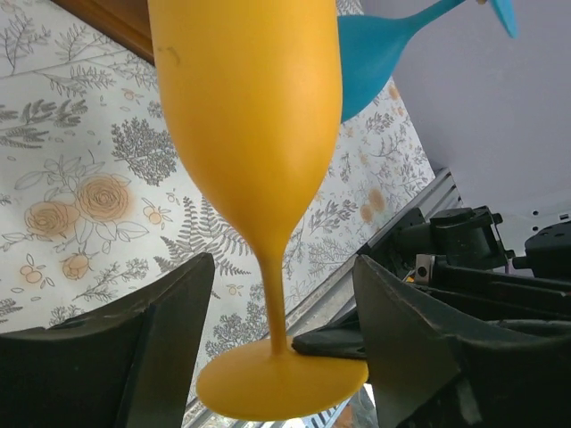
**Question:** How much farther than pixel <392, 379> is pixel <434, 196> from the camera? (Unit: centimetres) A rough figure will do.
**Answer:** ~58 cm

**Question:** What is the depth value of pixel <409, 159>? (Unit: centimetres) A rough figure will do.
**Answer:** ~65 cm

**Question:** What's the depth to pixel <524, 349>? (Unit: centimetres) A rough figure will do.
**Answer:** ~4 cm

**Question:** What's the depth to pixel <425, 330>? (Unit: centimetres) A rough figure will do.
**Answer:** ~8 cm

